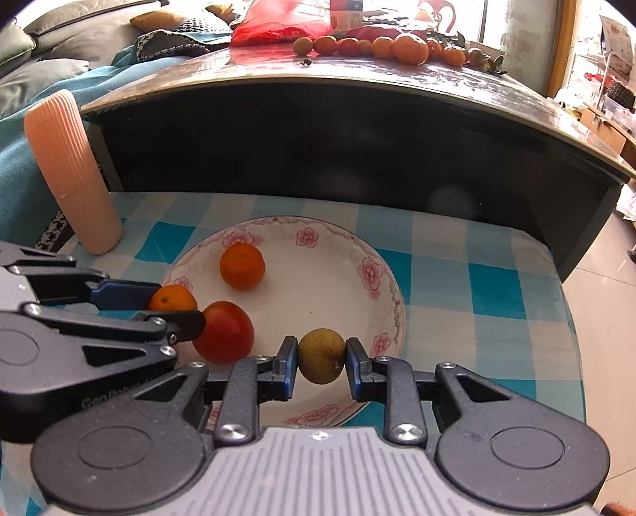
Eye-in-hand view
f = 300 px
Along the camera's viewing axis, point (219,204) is 32.0 centimeters out.
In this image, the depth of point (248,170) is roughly 29.7 centimeters.
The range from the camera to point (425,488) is 4.0 centimeters.
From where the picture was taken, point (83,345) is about 7.4 centimeters away.
